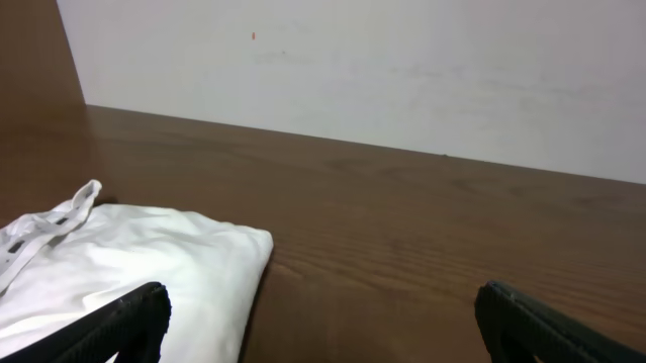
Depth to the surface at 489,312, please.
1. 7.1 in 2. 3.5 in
2

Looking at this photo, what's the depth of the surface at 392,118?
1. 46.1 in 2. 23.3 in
2

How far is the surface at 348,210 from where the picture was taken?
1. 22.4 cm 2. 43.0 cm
2

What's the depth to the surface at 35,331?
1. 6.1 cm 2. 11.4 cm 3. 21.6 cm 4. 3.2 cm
3

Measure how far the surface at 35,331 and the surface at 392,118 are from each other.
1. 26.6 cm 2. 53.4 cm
2

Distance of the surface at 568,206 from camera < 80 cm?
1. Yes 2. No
1

